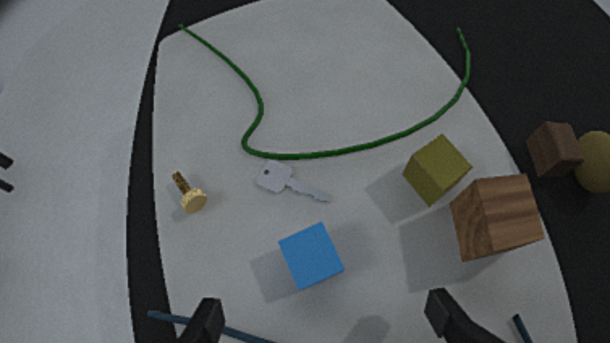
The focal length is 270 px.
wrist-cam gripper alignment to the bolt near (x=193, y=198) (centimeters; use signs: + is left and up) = [8.8, 4.0]
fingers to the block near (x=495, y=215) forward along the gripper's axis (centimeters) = 1.1
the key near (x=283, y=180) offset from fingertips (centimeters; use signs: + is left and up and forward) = [2.5, 4.8, 8.0]
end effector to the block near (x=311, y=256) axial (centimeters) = 2.8
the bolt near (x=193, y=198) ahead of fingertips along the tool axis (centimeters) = 6.5
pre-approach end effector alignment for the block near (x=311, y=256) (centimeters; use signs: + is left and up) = [0.7, 1.6]
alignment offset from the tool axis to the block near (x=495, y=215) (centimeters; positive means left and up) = [-9.6, 4.5]
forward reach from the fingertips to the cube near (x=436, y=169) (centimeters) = 4.4
